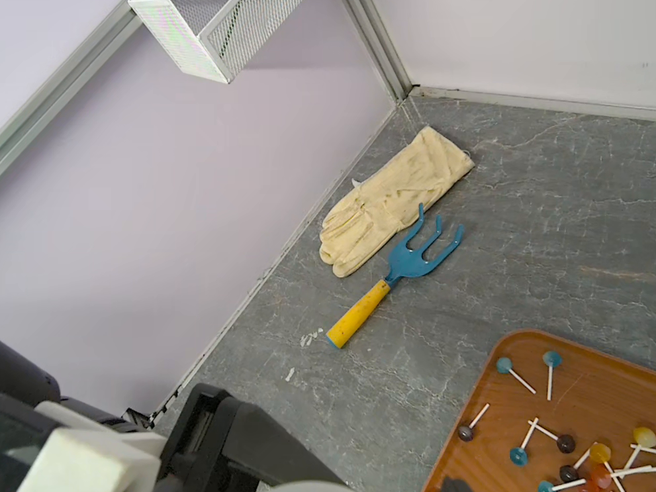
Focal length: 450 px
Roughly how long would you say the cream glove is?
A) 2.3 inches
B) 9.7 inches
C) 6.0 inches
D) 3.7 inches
B
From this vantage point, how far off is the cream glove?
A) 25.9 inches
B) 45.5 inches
A
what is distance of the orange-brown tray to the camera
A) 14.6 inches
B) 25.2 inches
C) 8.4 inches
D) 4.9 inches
A
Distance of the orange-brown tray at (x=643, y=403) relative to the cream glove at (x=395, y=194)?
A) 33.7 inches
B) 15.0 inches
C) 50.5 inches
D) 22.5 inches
B
